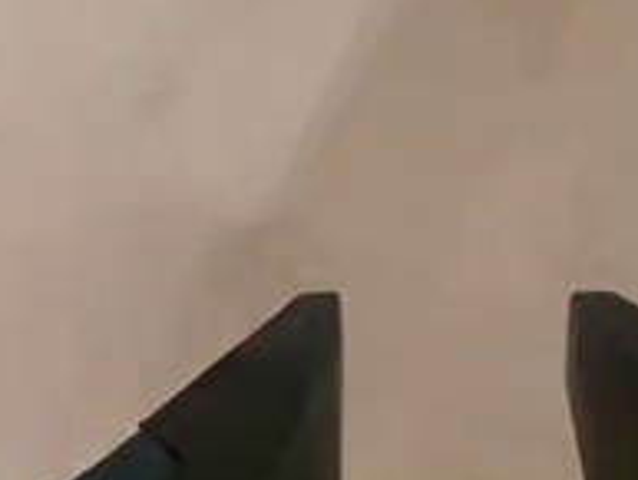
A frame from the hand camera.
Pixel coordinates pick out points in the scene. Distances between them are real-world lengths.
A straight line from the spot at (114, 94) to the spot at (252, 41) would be 3.7 cm long.
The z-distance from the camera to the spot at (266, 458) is 7.2 cm.
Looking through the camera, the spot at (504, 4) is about 27.7 cm away.
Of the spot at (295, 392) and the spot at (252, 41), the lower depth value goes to the spot at (295, 392).
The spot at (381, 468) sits 27.6 cm from the camera.
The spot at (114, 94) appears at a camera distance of 26.5 cm.
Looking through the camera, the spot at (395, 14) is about 27.4 cm away.
